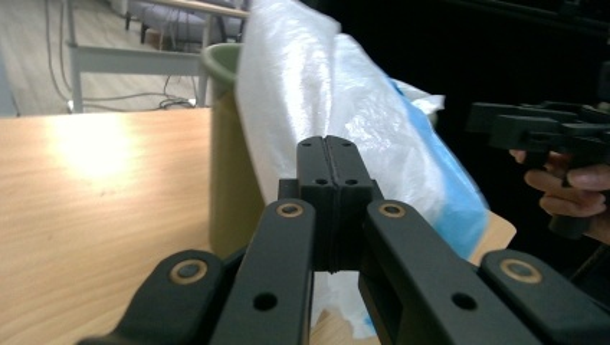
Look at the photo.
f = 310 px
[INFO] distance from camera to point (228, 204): 0.28m
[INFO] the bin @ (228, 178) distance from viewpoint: 0.27m
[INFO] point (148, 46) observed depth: 3.27m
